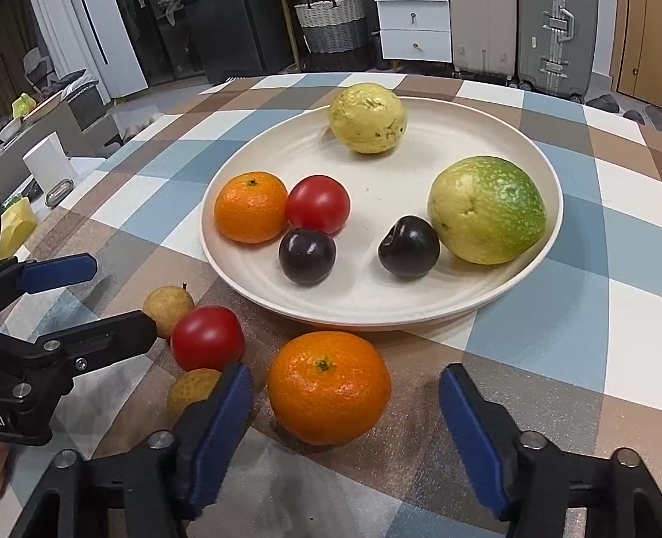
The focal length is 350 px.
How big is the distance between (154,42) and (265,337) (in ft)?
10.07

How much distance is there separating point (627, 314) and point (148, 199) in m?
0.35

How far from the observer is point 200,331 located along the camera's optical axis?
138mm

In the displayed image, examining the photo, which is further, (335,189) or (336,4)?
(336,4)

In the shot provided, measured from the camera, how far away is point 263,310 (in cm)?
17.6

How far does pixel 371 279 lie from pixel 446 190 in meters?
0.06

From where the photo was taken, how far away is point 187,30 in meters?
1.97

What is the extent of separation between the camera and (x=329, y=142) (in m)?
0.26

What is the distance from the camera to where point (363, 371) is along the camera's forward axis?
111 mm

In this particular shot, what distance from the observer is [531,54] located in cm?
121.1

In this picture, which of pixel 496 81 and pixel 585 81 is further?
pixel 496 81

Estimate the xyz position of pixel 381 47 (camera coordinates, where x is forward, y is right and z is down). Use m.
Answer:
(1.657, 0.266, -1.230)

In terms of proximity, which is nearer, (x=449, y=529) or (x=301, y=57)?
(x=449, y=529)

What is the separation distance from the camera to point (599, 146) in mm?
224

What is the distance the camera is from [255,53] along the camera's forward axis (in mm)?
1855

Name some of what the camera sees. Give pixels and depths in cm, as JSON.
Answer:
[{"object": "loose round orange", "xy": [329, 387], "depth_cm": 10.6}, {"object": "red tomato", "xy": [208, 337], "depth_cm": 13.8}, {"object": "shallow cream plate", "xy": [472, 305], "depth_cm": 12.1}]

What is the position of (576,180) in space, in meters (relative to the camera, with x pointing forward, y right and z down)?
(0.199, 0.172, -0.065)

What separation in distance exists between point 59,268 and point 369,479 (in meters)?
0.21
